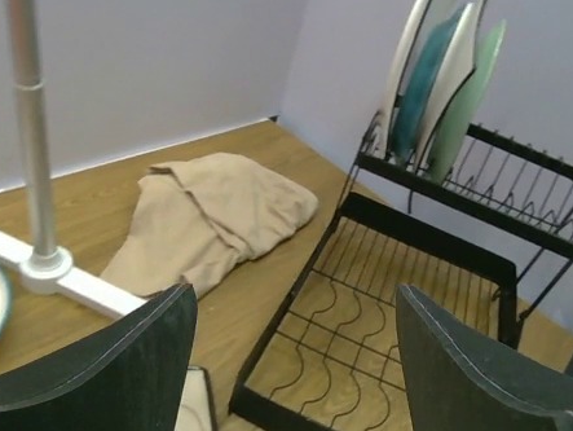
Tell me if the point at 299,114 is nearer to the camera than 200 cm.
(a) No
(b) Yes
(b) Yes
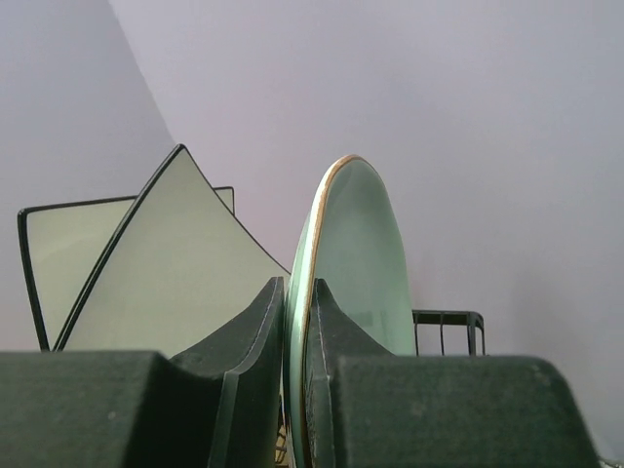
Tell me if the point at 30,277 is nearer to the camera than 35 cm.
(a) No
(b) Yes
(b) Yes
